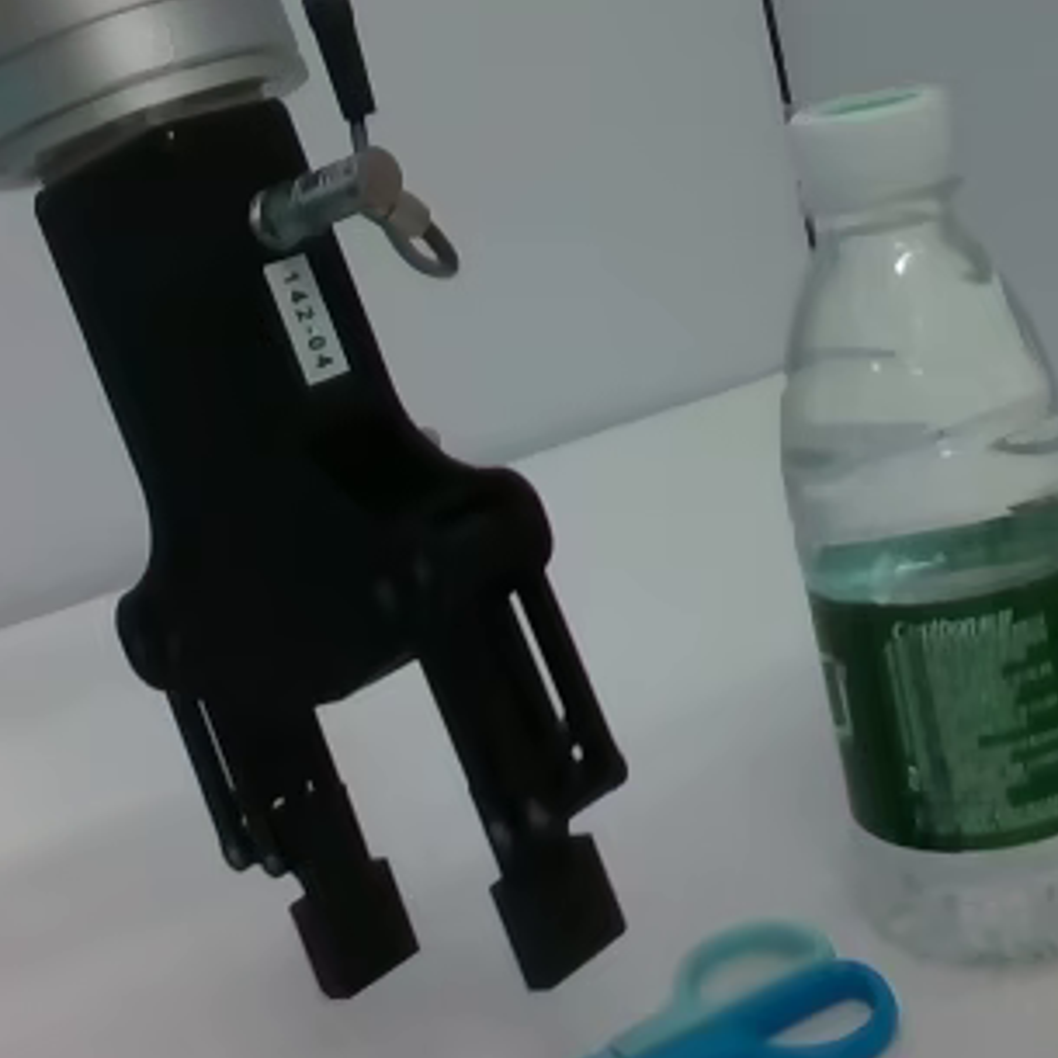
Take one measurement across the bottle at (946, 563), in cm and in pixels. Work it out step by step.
Real size ~ 17.6 cm
Endpoints: (872, 94), (1009, 957)
Size in the image = sqrt((1009 - 872)**2 + (957 - 94)**2) = 874 px
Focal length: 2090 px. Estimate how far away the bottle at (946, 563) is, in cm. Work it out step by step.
Distance from the camera = focal length * real size / size in the image = 2090 * 17.6 / 874 = 42.1 cm
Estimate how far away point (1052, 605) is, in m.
0.412
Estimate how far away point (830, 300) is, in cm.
41.7
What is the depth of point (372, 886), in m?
0.380
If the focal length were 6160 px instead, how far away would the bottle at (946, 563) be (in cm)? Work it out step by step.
Distance from the camera = focal length * real size / size in the image = 6160 * 17.6 / 874 = 124.0 cm
